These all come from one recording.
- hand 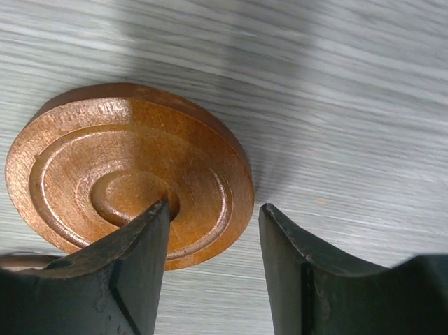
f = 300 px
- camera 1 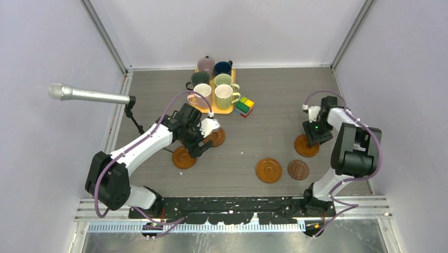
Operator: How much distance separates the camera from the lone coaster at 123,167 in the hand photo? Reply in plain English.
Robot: Around 0.128 meters.
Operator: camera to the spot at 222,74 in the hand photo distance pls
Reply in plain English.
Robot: Depth: 0.111 meters.
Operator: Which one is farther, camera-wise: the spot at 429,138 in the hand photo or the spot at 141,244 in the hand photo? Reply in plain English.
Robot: I think the spot at 429,138 in the hand photo.
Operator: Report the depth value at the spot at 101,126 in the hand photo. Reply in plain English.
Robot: Looks like 0.114 meters.
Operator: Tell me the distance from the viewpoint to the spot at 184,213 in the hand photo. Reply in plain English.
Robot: That's 0.145 meters.
